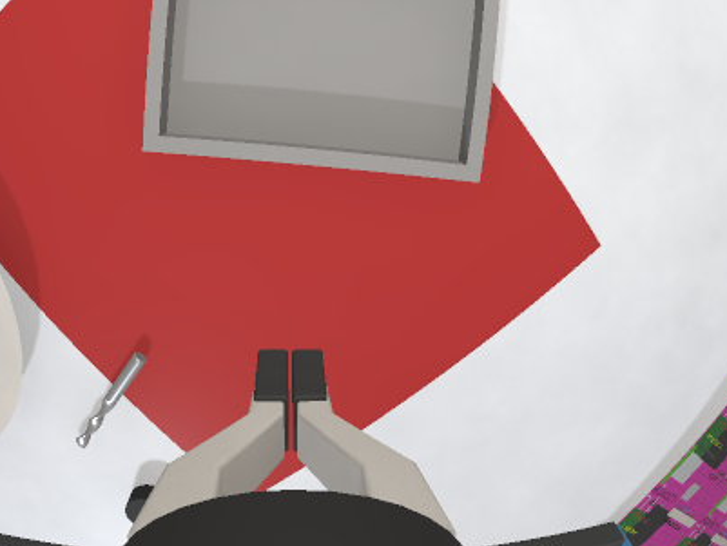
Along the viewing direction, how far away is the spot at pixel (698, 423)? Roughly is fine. 350 millimetres
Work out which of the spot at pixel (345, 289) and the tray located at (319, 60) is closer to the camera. The tray located at (319, 60)
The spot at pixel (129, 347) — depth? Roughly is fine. 283 millimetres
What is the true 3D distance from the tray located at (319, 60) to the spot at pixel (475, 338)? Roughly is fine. 168 millimetres
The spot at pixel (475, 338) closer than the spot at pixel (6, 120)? No
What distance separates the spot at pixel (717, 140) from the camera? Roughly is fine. 279 millimetres
